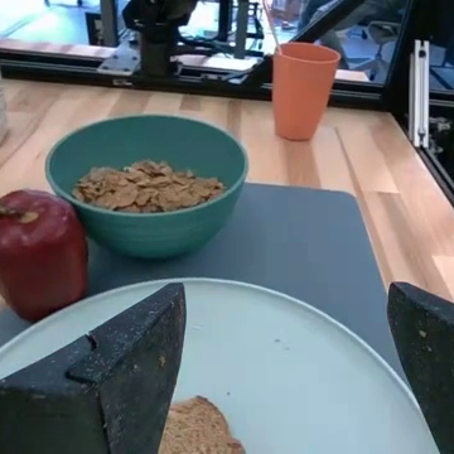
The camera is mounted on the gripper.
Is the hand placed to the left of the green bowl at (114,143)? No.
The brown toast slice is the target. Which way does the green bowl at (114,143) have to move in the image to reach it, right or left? right
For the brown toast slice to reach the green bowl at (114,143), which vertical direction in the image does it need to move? up
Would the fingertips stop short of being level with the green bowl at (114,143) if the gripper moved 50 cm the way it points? No.
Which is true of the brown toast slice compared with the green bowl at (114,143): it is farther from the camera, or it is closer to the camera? closer
